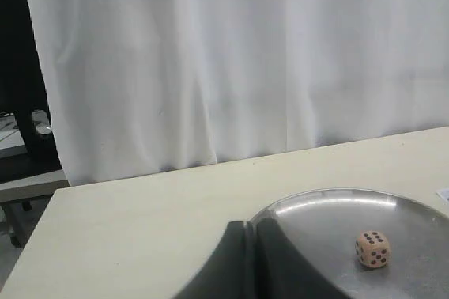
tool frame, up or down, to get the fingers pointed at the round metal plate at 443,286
Down.
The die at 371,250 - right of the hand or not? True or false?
True.
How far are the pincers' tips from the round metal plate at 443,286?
32.8 centimetres.
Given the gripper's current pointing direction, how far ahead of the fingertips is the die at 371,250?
24.2 centimetres.
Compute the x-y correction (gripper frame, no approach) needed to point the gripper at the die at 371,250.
Right 12.1 centimetres, down 15.3 centimetres.
